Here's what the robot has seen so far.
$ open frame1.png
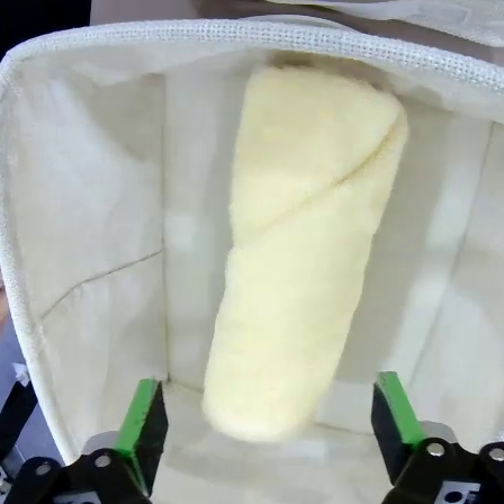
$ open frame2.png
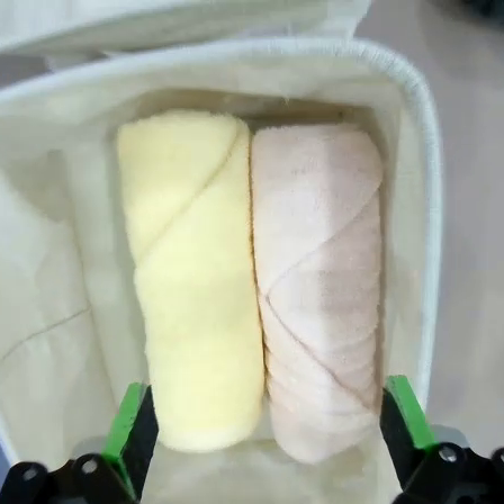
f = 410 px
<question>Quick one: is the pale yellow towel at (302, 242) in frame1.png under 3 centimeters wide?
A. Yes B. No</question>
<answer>B</answer>
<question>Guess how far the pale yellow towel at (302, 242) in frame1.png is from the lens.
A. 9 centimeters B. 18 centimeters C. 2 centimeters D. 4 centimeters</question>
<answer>B</answer>
